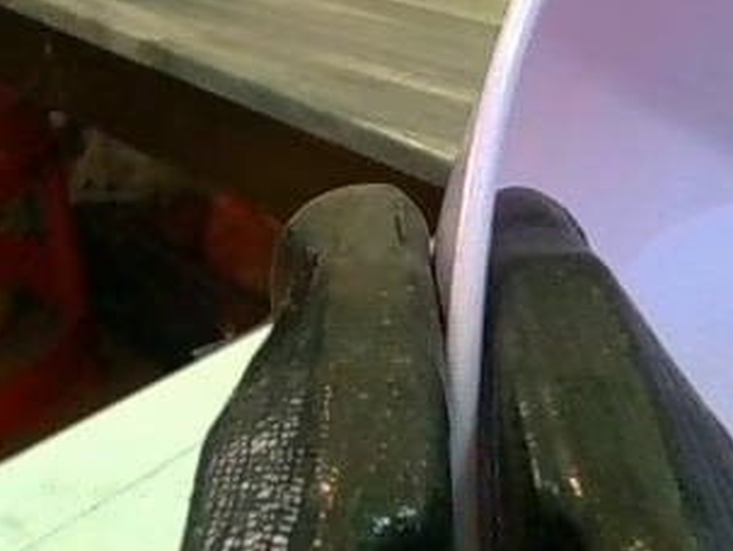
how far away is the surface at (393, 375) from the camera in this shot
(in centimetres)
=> 6.5 cm.
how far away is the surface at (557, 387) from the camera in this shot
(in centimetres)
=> 6.5 cm.
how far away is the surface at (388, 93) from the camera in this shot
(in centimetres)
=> 50.7 cm.
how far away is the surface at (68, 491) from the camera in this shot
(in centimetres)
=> 23.7 cm.
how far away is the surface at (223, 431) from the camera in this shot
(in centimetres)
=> 6.5 cm.
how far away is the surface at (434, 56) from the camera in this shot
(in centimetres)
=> 57.2 cm.
